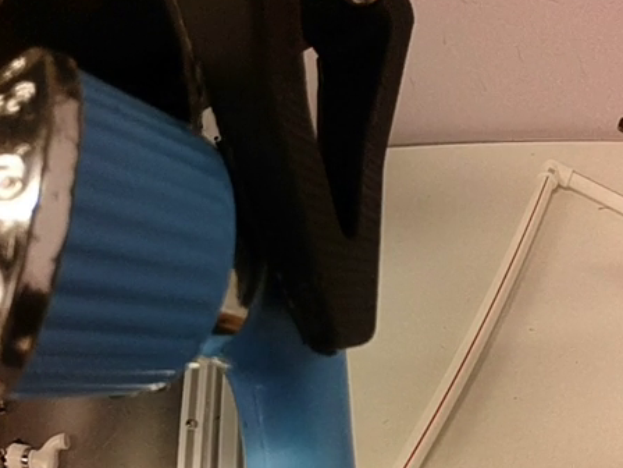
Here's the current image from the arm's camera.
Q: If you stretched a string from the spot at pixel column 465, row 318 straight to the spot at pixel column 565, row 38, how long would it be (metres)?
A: 0.452 meters
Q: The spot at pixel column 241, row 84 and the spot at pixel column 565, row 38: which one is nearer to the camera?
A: the spot at pixel column 241, row 84
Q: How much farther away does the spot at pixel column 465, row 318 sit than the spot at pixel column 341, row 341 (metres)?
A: 0.495 meters
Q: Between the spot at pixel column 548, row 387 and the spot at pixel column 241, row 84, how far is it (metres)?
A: 0.558 meters
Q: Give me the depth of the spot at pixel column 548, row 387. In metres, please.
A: 0.496 meters
